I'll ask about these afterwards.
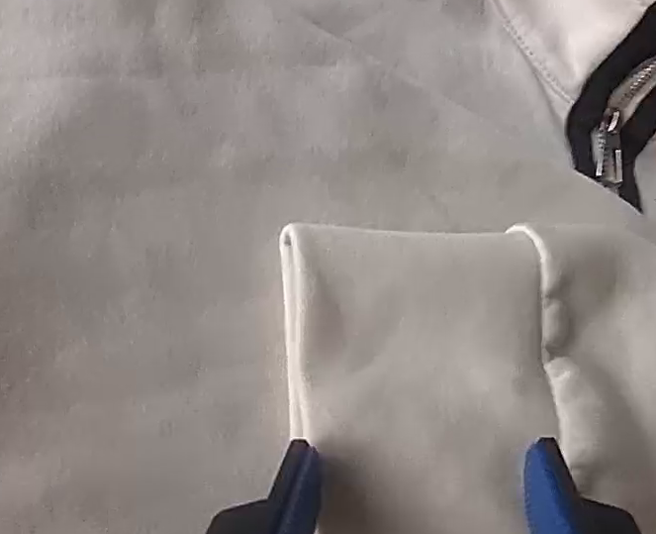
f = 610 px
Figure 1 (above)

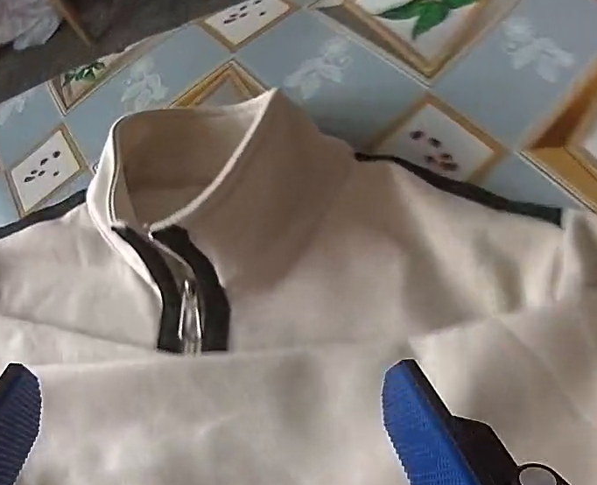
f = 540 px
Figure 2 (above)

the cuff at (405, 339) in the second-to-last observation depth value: 6 in
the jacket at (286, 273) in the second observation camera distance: 11 in
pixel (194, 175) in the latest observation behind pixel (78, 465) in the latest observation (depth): 3 in
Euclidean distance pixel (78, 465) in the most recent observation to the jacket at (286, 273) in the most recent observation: 6 in
